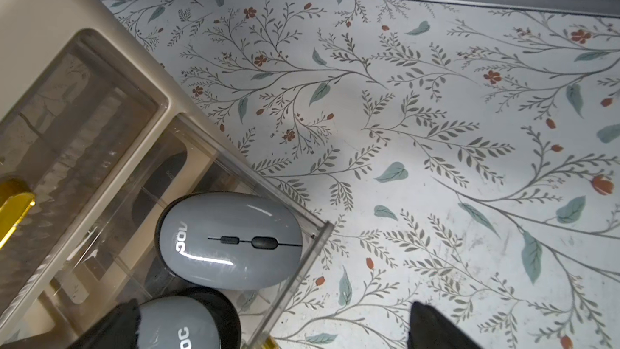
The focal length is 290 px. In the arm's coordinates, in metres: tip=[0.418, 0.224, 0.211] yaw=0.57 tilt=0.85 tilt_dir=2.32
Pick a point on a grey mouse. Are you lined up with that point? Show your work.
Grey mouse: pixel (228, 237)
Spot straight below the gripper: (317, 290)
Gap right in the image ≈ -0.046 m
Gap up in the image ≈ 0.033 m
Image right, in the arm's axes = (cos(yaw), sin(yaw)) = (cos(0.57), sin(0.57)) = (0.842, 0.540)
Image up, in the arm's axes = (-sin(yaw), cos(yaw)) = (-0.540, 0.842)
Move = gap right × image right + gap up × image up = -0.046 × (0.842, 0.540) + 0.033 × (-0.540, 0.842) = (-0.057, 0.003) m
Target = tip + move = (0.418, 0.224) + (-0.057, 0.003) = (0.361, 0.227) m
Length of the move = √((-0.057)² + 0.003²) = 0.057 m
Lined up (within 0.02 m)? 0.057 ≥ 0.02, so no
